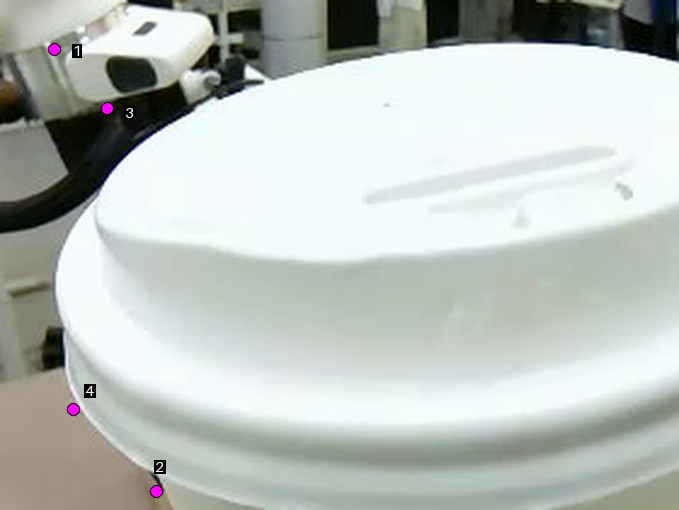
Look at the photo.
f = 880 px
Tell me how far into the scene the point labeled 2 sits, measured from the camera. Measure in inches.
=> 29.6in
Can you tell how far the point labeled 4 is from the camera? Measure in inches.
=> 34.5in
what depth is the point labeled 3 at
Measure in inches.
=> 21.0in
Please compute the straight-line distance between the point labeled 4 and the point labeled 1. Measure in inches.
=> 18.9in
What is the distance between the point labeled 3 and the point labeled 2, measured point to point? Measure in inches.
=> 14.6in
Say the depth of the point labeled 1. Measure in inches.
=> 19.7in
